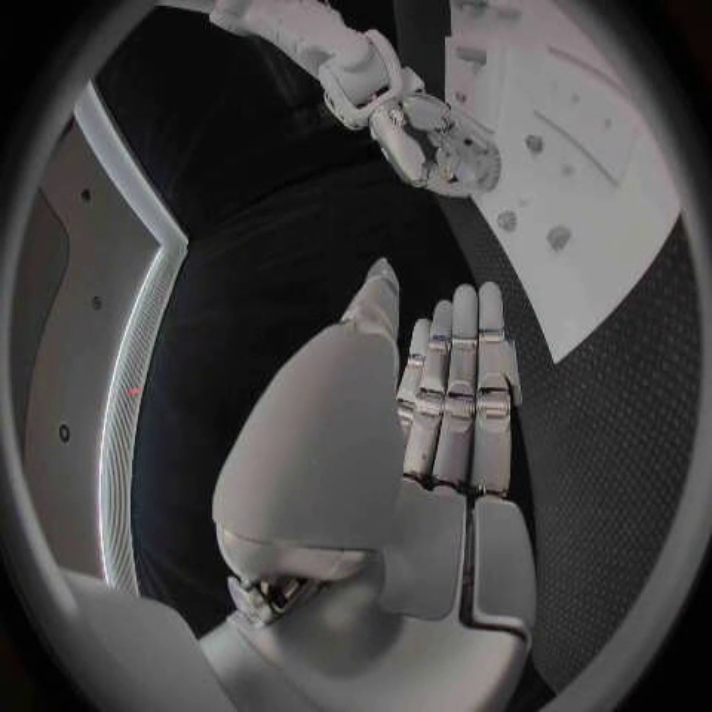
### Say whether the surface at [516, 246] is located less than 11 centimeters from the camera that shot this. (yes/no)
No.

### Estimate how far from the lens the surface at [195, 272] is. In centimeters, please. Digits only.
113.6

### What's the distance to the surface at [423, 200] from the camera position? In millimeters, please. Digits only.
1001

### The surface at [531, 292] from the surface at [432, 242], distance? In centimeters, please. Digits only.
75.3

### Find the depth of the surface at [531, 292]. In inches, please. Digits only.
8.1

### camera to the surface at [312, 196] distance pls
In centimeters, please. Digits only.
118.4

